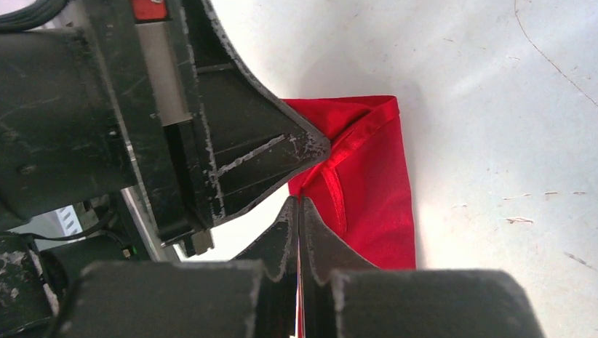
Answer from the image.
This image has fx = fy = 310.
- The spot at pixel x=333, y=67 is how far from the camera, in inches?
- 8.1 in
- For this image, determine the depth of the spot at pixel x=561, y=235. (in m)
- 0.157 m
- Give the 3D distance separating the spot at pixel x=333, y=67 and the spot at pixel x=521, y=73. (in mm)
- 105 mm
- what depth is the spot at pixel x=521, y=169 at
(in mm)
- 163 mm
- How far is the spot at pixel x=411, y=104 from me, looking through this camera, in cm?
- 18.6 cm
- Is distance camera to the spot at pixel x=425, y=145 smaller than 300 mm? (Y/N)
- Y
